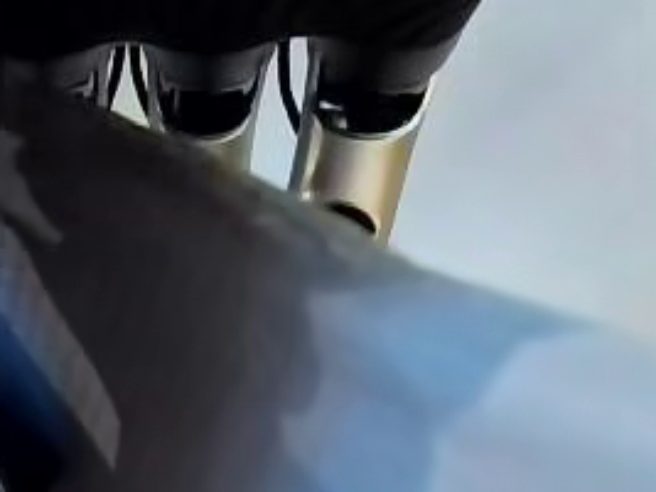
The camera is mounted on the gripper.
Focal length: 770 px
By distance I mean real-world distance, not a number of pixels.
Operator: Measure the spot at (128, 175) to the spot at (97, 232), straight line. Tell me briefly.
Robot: Roughly 0.9 cm.
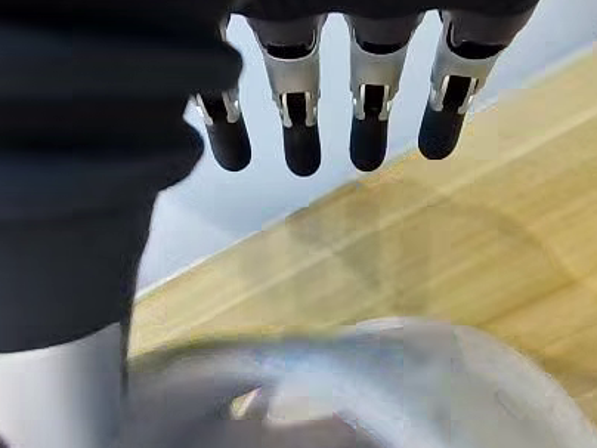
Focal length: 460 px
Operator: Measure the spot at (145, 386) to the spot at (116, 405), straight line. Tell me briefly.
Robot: Roughly 3.4 cm.
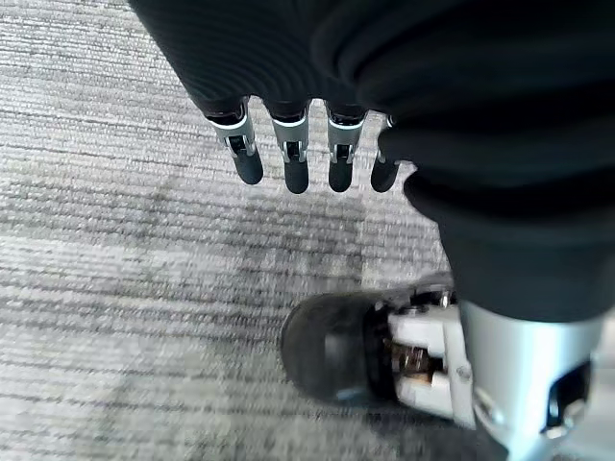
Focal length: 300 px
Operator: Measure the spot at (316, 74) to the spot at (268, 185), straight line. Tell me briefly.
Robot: Roughly 15.2 cm.
